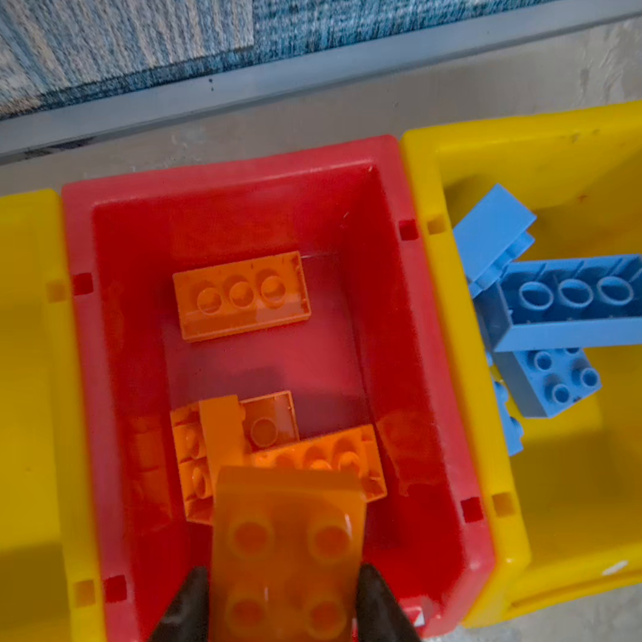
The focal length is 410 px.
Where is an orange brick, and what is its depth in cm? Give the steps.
Position in the image: (245, 295)
Edge pixels: (178, 308), (304, 284)
Span in the image = sqrt((304 - 178)^2 + (308 - 284)^2) = 128 px
Real span ≈ 6.3 cm
Distance = focal length * real span / span in the image = 410 * 6.3 / 128 = 20.2 cm
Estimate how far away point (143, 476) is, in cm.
14.4
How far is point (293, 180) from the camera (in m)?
0.14
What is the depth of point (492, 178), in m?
0.17
